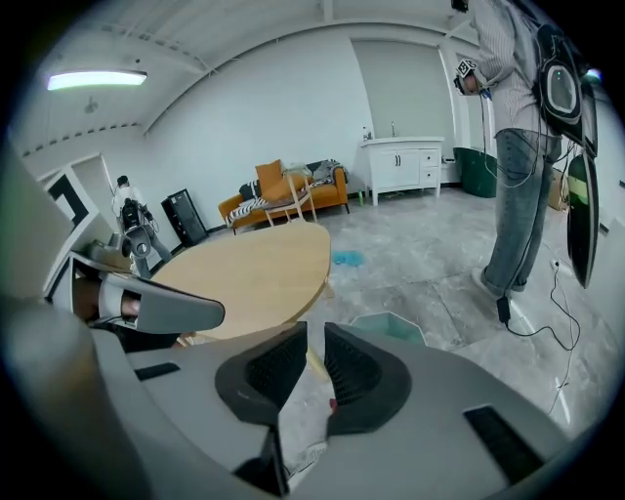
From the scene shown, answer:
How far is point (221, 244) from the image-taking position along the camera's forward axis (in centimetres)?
64.1

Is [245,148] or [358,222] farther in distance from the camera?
[245,148]

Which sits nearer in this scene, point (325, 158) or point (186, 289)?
point (186, 289)

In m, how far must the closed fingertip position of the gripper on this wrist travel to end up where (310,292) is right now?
0.18

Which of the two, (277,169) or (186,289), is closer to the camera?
(186,289)

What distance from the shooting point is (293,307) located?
10.23 inches

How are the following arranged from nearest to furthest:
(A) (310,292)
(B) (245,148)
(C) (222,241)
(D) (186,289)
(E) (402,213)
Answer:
(A) (310,292) → (D) (186,289) → (C) (222,241) → (E) (402,213) → (B) (245,148)

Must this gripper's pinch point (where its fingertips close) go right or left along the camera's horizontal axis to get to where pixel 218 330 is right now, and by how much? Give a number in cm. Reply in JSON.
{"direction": "left", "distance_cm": 18.8}

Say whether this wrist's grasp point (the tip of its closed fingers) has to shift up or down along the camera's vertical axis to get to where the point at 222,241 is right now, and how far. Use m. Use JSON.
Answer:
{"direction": "up", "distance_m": 0.104}

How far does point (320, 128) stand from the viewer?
1691 millimetres

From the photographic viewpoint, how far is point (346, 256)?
108.5cm

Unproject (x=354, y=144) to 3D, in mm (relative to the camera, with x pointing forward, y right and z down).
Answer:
(1775, 543, -1527)

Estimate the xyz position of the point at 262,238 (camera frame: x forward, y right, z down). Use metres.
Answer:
(0.562, -0.212, -0.052)

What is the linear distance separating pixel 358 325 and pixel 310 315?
1.313ft

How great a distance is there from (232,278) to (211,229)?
10.096 ft

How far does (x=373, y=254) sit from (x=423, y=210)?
3.278 ft

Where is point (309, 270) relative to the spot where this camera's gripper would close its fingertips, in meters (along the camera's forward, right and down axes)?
(0.230, -0.008, -0.009)

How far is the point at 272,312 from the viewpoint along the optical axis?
0.26 m

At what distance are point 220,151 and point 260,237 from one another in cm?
242.9

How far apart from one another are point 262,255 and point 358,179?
211.7 cm

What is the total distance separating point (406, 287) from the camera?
72.9 cm

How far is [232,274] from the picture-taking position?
0.40 m

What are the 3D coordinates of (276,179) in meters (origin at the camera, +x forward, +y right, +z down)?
(1.967, -0.560, -1.053)

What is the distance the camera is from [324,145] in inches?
71.59

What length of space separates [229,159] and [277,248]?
246.3cm

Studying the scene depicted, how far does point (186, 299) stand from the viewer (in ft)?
0.30

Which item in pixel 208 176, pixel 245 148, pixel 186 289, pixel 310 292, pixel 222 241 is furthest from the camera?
pixel 208 176
